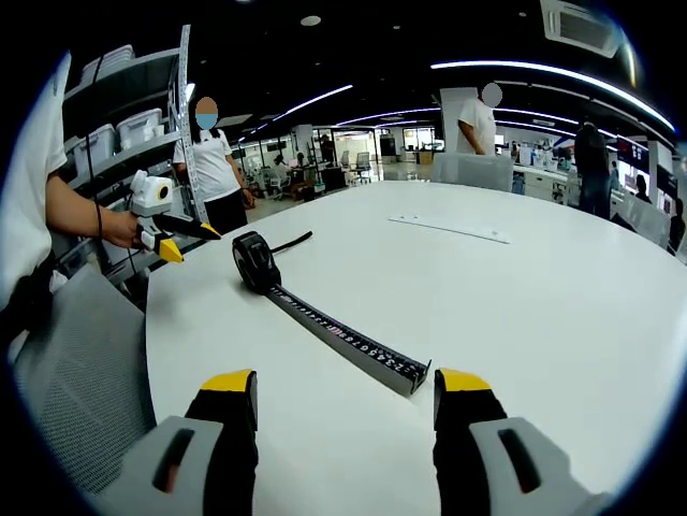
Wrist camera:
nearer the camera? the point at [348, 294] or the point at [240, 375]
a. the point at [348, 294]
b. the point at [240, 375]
b. the point at [240, 375]
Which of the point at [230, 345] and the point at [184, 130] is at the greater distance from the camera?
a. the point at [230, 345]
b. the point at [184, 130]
b. the point at [184, 130]
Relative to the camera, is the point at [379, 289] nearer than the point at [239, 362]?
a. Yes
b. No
b. No
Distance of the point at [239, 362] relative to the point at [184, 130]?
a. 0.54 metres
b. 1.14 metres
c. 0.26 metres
b. 1.14 metres
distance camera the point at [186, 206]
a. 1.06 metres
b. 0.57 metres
a. 1.06 metres
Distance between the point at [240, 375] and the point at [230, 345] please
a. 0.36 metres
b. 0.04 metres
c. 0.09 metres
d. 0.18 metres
d. 0.18 metres
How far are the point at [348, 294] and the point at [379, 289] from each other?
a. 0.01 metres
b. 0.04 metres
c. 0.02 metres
b. 0.04 metres
